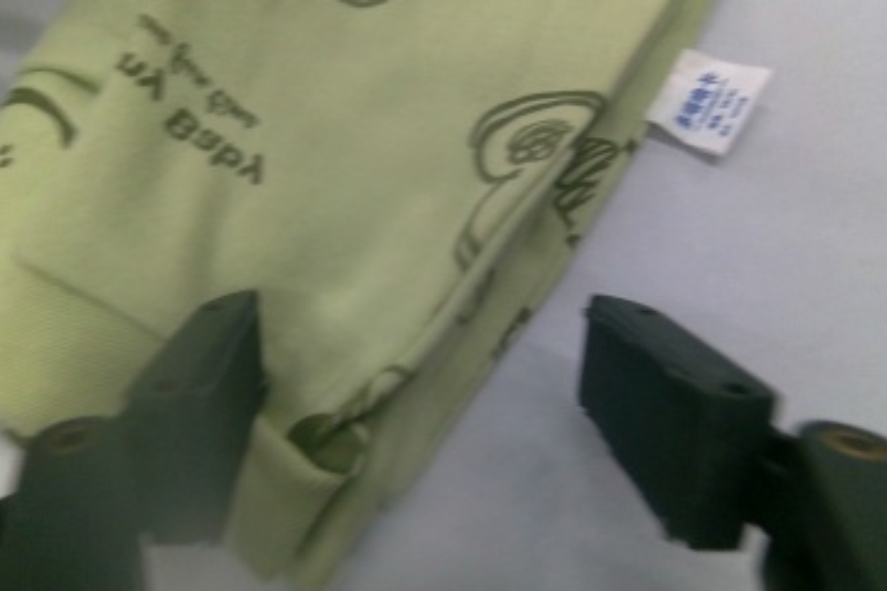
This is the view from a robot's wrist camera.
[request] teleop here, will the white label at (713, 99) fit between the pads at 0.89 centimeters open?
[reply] Nope.
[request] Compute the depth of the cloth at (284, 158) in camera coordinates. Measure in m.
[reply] About 0.109 meters.
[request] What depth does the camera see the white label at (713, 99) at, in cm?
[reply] About 13.5 centimeters.
